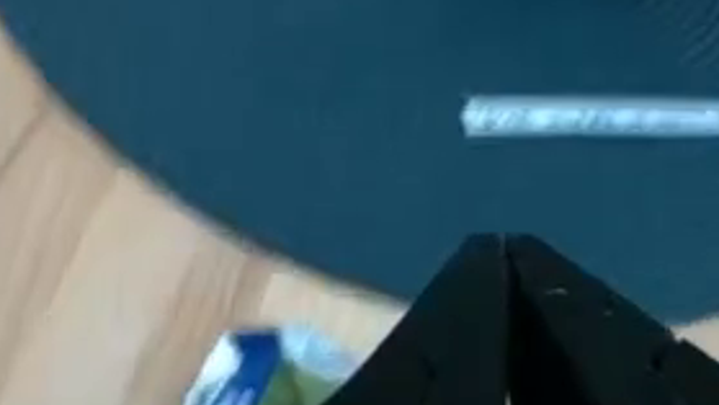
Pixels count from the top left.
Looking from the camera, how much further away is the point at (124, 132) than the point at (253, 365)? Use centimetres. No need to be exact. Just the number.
3
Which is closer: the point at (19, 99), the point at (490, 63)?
point at (19, 99)
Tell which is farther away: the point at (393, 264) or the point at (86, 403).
point at (393, 264)
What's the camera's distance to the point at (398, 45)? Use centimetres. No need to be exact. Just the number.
24
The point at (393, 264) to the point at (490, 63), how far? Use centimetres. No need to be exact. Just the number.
7
